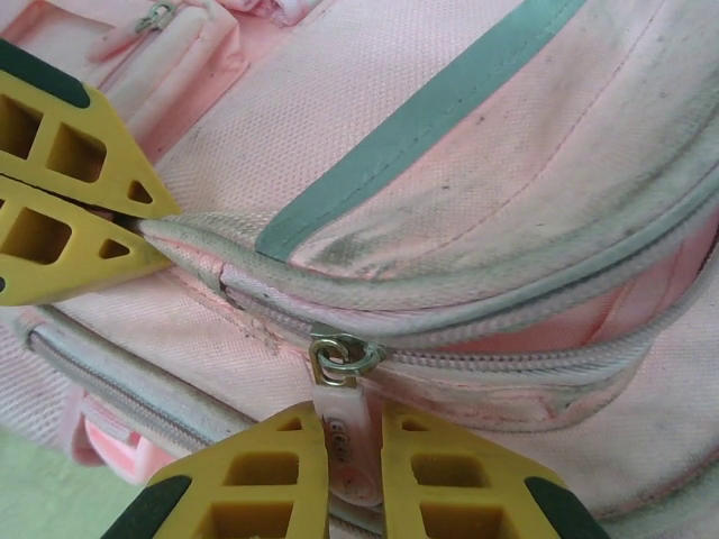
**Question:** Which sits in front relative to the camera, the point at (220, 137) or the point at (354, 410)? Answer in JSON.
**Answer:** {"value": "point at (354, 410)"}

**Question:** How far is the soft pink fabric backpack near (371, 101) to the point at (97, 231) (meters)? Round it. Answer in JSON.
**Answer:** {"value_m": 0.08}

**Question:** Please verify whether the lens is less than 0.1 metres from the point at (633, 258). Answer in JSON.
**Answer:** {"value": true}

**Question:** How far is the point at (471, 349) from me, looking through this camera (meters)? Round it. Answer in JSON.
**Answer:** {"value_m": 0.09}

